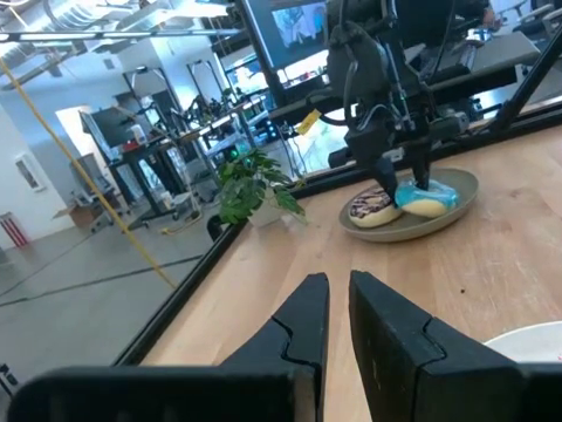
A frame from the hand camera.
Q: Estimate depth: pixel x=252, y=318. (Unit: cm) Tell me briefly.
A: It's about 45.7 centimetres away.
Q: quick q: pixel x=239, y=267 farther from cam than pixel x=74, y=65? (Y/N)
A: N
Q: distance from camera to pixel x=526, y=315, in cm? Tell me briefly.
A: Pixel x=526, y=315 sits about 29.2 centimetres away.
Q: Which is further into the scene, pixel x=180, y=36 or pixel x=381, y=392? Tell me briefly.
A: Pixel x=180, y=36 is the farther one.
